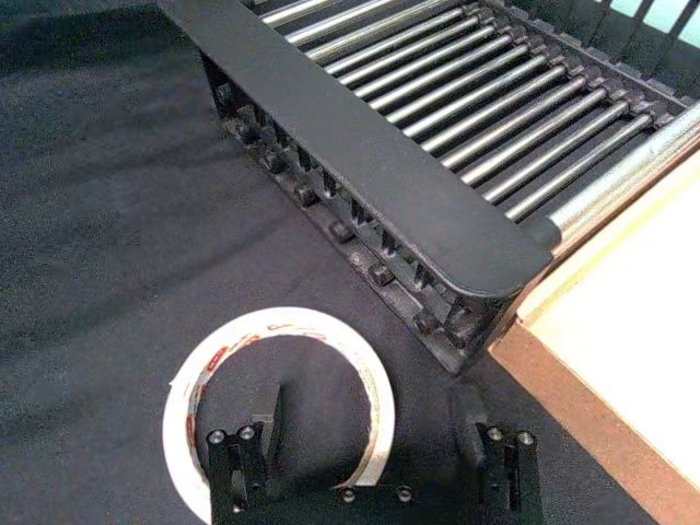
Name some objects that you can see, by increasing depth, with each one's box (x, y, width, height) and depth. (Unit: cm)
- white tape roll: [163, 307, 232, 217]; 17.8 cm
- cardboard box: [491, 152, 209, 373]; 19.6 cm
- black roller conveyor: [161, 0, 539, 373]; 26.2 cm

